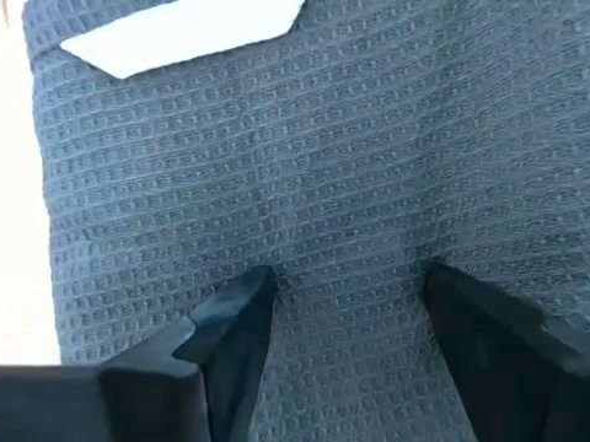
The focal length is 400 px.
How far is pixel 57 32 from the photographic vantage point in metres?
0.110

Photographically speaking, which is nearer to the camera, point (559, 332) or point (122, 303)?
point (559, 332)

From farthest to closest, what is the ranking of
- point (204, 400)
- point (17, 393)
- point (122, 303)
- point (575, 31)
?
point (122, 303) > point (575, 31) > point (204, 400) > point (17, 393)

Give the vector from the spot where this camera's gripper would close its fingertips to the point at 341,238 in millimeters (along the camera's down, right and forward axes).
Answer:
(-13, -4, -1)

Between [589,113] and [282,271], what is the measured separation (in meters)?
0.084

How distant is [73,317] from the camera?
0.362 ft

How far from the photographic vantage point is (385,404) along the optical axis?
0.107m

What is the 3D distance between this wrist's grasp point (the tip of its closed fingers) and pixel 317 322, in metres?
0.014

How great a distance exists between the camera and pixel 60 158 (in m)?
0.112

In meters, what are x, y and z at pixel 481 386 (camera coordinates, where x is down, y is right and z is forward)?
(0.034, 0.038, 0.079)

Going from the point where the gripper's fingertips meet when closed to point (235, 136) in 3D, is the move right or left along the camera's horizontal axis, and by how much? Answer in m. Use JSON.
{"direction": "left", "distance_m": 0.032}

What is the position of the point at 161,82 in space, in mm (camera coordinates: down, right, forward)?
(-37, -36, 109)

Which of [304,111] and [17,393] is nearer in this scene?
[17,393]

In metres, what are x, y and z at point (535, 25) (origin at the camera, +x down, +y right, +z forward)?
(-0.047, 0.057, 0.090)

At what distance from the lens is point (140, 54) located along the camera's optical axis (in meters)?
0.108

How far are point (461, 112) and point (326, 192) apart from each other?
0.133 ft

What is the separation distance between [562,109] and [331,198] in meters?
0.060

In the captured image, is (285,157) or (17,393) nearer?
(17,393)

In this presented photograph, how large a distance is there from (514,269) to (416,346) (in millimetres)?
33

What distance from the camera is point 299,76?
0.345 feet

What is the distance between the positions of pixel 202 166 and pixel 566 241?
0.095 meters

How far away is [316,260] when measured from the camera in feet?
0.355

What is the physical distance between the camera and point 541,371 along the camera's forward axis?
61mm

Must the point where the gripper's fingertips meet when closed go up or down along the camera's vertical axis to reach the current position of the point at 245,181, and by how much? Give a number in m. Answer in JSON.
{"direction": "up", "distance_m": 0.029}

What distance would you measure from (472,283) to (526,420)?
0.103ft

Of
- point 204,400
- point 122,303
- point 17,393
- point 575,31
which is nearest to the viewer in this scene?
point 17,393

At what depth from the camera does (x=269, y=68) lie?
0.347 feet
